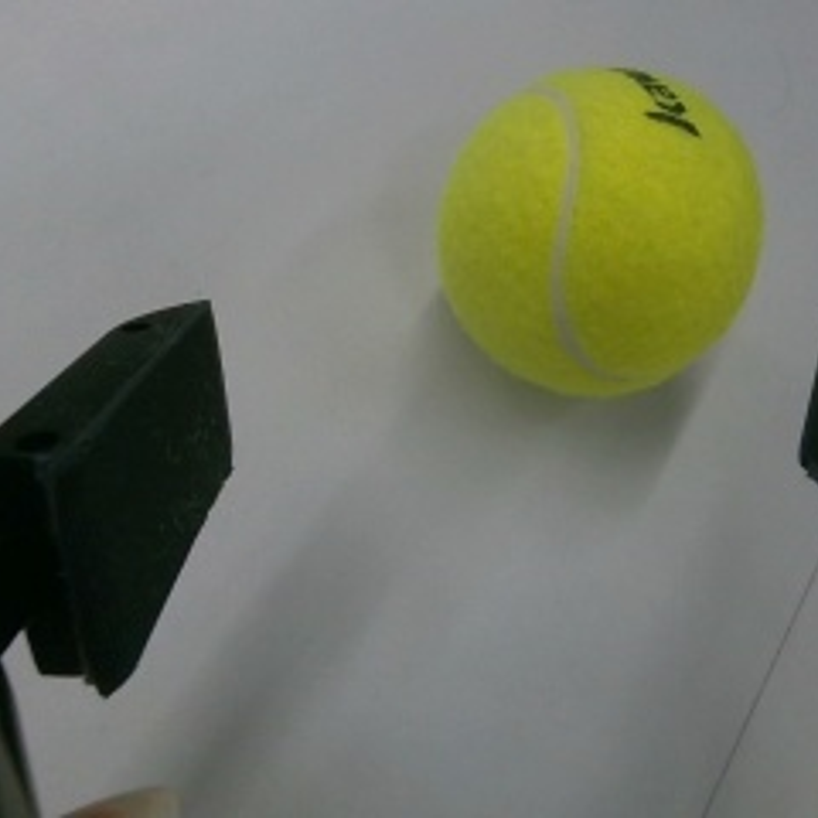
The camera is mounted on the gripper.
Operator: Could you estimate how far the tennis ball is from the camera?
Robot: ~5.0 inches
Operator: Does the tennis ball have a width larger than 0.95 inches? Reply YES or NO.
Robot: YES
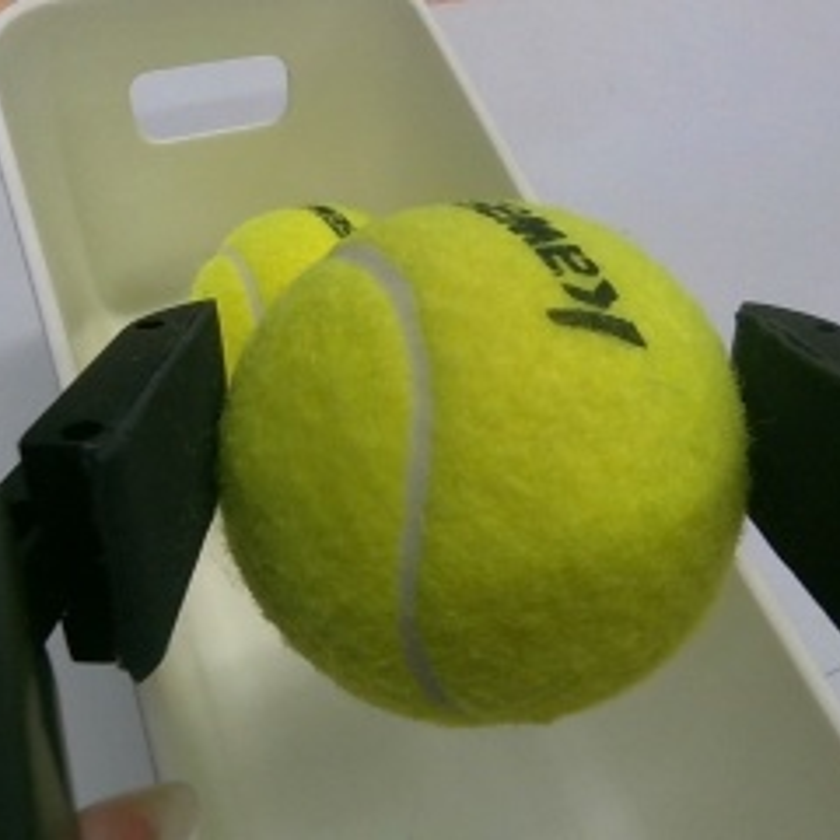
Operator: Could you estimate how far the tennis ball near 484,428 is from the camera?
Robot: ~2.6 inches
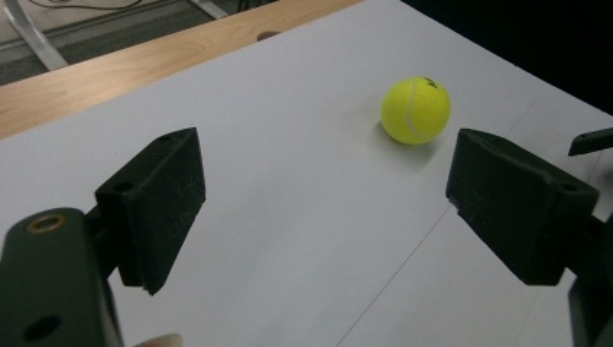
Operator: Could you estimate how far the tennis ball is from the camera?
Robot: ~11.3 inches
